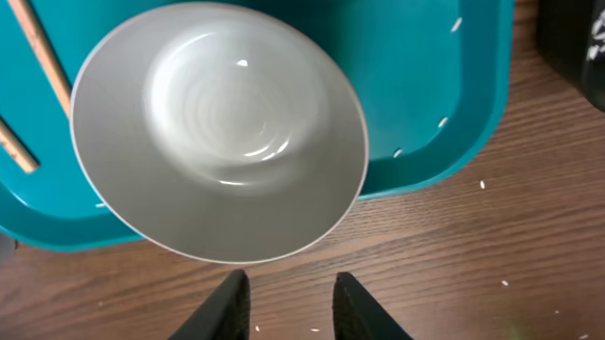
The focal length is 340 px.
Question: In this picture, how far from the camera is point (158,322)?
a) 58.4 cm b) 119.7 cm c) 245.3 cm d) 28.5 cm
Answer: d

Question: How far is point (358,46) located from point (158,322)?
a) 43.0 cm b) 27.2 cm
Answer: b

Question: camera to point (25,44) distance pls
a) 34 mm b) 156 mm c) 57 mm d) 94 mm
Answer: b

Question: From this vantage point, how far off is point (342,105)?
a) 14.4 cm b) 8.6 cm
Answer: a

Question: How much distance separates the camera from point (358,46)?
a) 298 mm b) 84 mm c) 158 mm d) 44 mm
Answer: c

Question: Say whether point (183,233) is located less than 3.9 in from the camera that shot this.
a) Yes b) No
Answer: b

